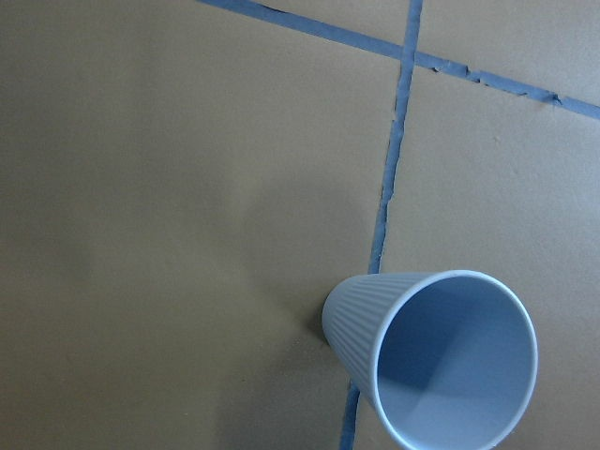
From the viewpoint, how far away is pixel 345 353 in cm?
22.1

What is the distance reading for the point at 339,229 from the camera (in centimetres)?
28.7

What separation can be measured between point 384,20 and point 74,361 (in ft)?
0.94

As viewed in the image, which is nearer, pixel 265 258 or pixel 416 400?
pixel 416 400

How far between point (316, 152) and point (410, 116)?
0.239 ft

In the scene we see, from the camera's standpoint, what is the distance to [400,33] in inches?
11.72

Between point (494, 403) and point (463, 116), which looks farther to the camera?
point (463, 116)

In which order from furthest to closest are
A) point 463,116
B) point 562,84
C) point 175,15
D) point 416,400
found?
point 562,84 > point 463,116 > point 175,15 > point 416,400

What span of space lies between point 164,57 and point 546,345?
336 mm

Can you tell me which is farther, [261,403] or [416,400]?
[261,403]

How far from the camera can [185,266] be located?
261mm

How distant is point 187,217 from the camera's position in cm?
26.1

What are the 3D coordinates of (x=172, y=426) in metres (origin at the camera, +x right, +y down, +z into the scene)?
(-0.076, 0.118, 0.259)

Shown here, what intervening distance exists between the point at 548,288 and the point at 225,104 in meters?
0.27

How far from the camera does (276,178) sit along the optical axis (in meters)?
0.28

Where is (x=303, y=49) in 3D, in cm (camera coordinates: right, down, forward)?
(0.2, -11.4, 28.0)

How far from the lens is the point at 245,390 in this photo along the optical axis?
27.0 cm

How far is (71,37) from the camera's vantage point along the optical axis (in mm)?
244

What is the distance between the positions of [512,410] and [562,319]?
172 millimetres

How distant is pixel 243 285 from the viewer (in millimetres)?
270

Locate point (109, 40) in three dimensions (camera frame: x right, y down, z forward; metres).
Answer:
(-0.109, -0.107, 0.249)

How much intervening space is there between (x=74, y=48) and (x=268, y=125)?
117 mm

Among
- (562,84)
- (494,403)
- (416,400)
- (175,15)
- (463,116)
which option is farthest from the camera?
(562,84)
